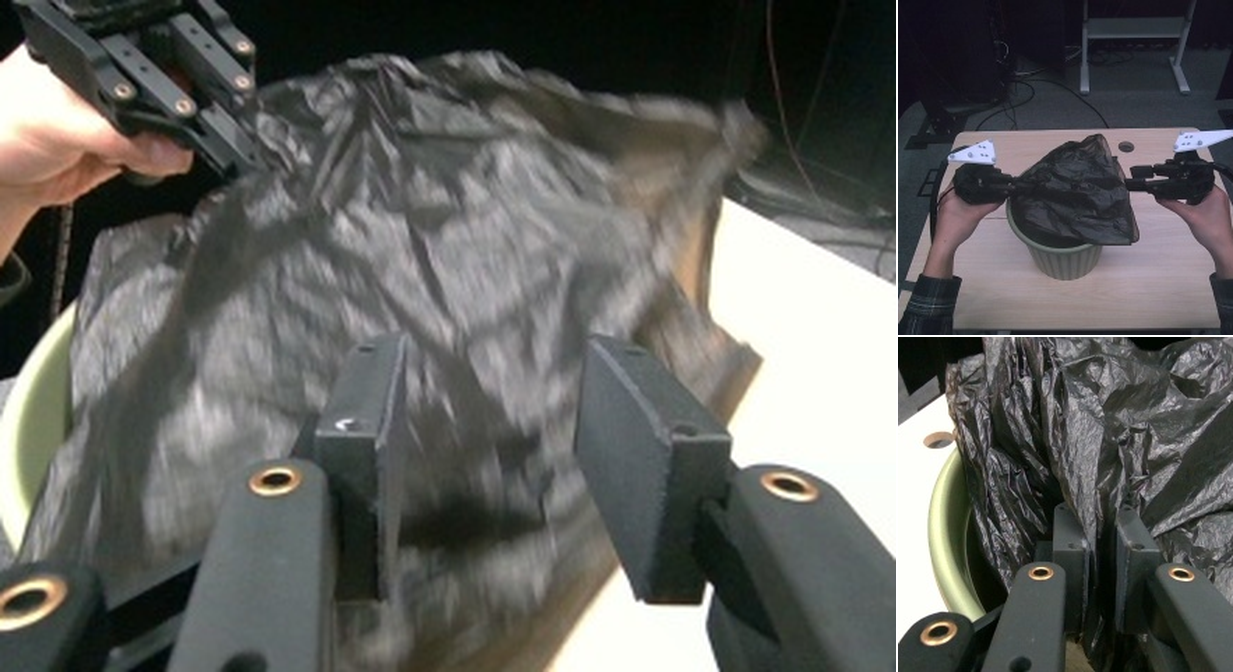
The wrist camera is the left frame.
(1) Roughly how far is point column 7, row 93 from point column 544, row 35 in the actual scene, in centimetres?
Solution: 123 centimetres
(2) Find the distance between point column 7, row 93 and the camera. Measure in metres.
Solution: 0.26 metres
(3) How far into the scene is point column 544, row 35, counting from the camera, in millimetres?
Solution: 1298 millimetres
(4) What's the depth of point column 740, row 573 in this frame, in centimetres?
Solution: 7 centimetres
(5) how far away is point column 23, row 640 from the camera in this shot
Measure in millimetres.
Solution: 48 millimetres
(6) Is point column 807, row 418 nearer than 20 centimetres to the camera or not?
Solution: No
